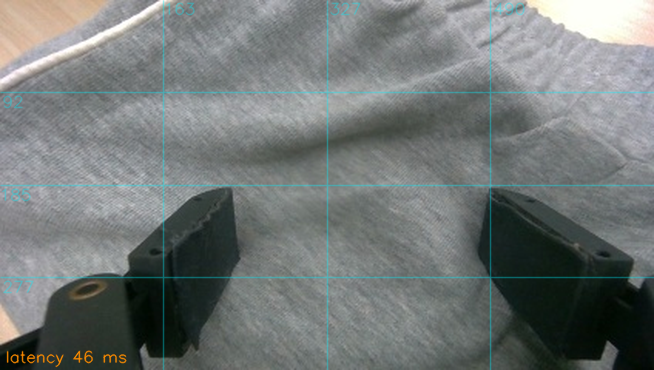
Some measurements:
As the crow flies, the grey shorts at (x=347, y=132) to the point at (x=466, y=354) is seven centimetres.
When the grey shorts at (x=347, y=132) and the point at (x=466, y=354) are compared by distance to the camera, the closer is the point at (x=466, y=354).
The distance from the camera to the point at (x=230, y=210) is nine centimetres.
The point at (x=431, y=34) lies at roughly eleven centimetres from the camera.
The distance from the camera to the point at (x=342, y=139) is eleven centimetres.
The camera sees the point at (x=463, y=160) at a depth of eleven centimetres.
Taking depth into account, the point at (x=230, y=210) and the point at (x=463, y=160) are seven centimetres apart.
